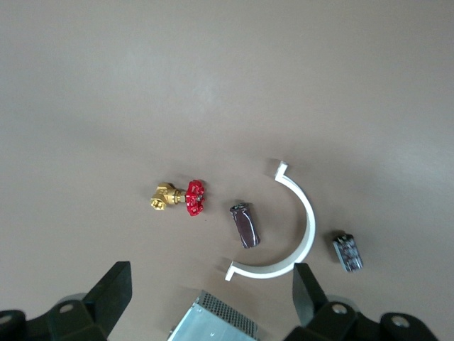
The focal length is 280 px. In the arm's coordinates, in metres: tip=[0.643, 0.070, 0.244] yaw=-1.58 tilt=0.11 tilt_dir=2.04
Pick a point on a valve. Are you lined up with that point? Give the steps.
Valve: at (186, 198)
Going straight down, the gripper lands at: (239, 190)
Offset right in the image ≈ -0.070 m
Offset up in the image ≈ -0.002 m
Image right, in the arm's axes = (cos(yaw), sin(yaw)) = (cos(-1.58), sin(-1.58)) = (-0.009, -1.000)
Image up, in the arm's axes = (-sin(yaw), cos(yaw)) = (1.000, -0.009)
Move = offset right × image right + offset up × image up = -0.070 × (-0.009, -1.000) + (-0.002) × (1.000, -0.009) = (-0.001, 0.070) m
Goal = tip + move = (0.643, 0.070) + (-0.001, 0.070) = (0.642, 0.140) m
Distance to move = √((-0.001)² + 0.070²) = 0.070 m
Lined up (within 0.02 m)? 0.070 ≥ 0.02, so no
